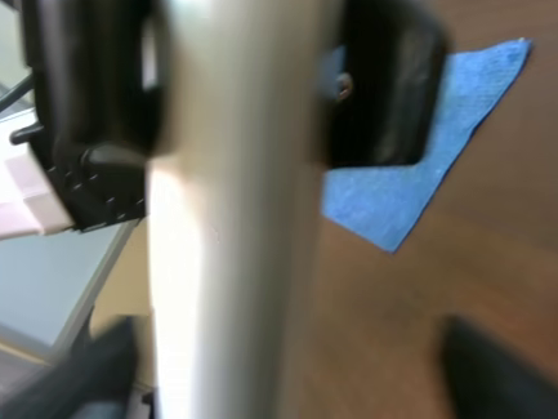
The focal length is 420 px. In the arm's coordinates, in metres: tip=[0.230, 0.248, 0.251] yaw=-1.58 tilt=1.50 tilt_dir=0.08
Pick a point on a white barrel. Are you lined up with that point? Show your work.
White barrel: pixel (233, 213)
Spot straight below the gripper: below the image
Gap right in the image: about 0.023 m
Gap up in the image: about -0.005 m (measured parallel to the ground, though from here the point appears above the landing spot)
Image right, in the arm's axes = (cos(yaw), sin(yaw)) = (cos(-1.58), sin(-1.58)) = (-0.009, -1.000)
Image up, in the arm's axes = (-sin(yaw), cos(yaw)) = (1.000, -0.009)
Move = gap right * image right + gap up * image up = 0.023 * (-0.009, -1.000) + (-0.005) * (1.000, -0.009) = (-0.005, -0.023) m
Target = tip + move = (0.230, 0.248) + (-0.005, -0.023) = (0.225, 0.225) m
Length of the move = sqrt((-0.005)^2 + (-0.023)^2) = 0.024 m
Lined up (within 0.02 m)? 0.024 >= 0.02, so no
